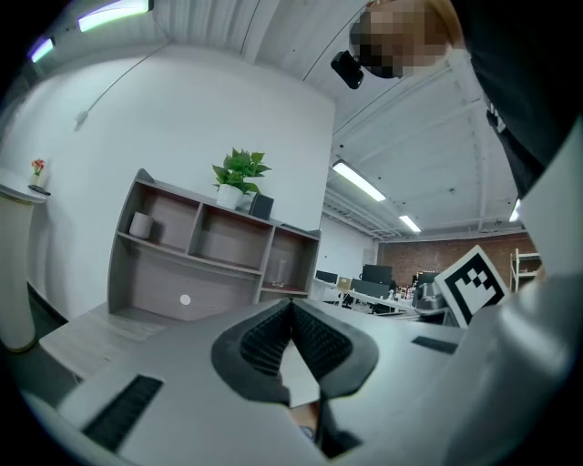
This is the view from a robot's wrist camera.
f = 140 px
depth of pixel <256, 200> (centimetres):
59.0
pixel <404, 179> distance to camera (centimetres):
197.5
lens-to-pixel <301, 285> distance (centimetres):
70.5
depth reading for pixel <221, 239> (centimetres):
61.0
